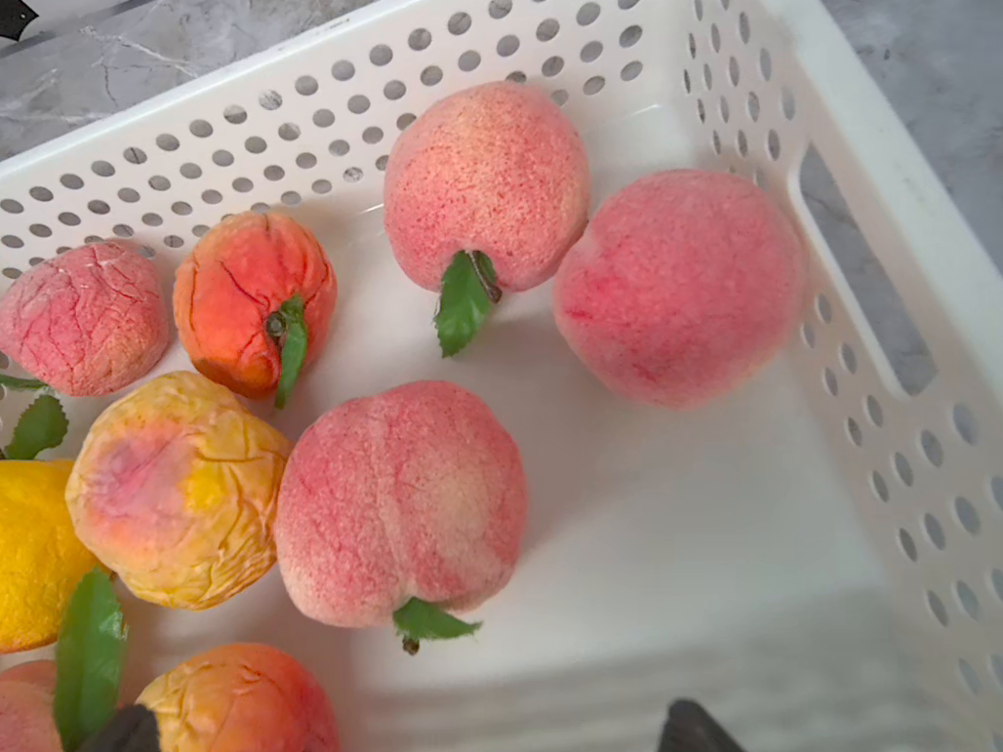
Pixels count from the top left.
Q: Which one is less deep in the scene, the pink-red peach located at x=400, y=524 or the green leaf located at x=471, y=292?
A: Should be the pink-red peach.
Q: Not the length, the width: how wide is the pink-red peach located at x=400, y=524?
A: Around 7.1 centimetres across.
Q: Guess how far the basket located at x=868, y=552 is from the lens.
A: 19.1 centimetres.
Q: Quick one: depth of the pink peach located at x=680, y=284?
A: Depth: 16.9 centimetres.
